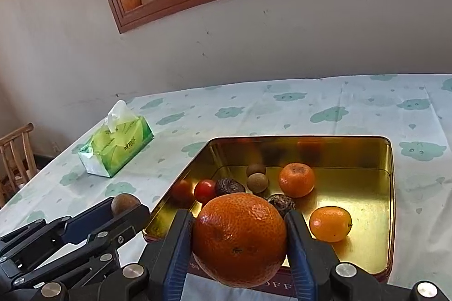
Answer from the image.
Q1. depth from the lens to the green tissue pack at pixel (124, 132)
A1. 50.7 centimetres.

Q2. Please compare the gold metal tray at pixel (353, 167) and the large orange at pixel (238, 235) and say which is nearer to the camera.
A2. The large orange.

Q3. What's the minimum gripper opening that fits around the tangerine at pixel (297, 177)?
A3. 4.1 centimetres.

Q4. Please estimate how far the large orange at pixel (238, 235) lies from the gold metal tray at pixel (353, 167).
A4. 26.6 centimetres.

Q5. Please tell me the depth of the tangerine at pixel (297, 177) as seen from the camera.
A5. 30.3 centimetres.

